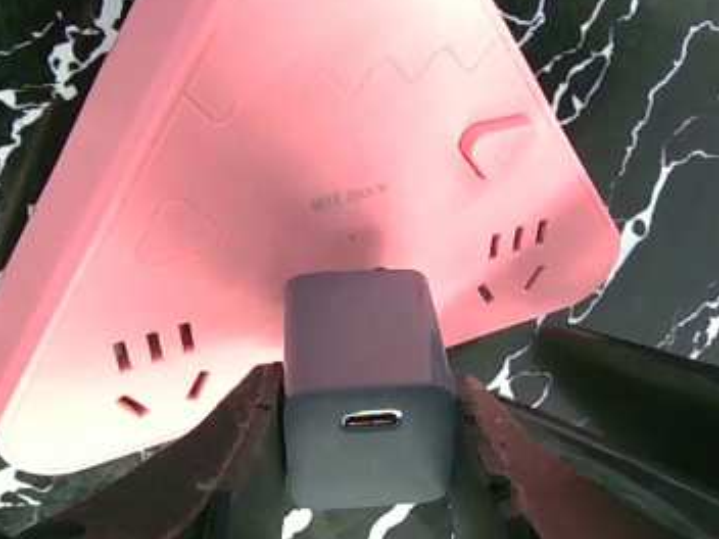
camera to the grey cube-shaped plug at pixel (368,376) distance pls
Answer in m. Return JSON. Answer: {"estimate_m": 0.130}
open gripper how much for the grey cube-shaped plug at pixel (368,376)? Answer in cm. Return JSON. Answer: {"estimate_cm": 2.7}
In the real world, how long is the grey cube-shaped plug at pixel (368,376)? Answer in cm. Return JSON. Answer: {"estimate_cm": 4.2}
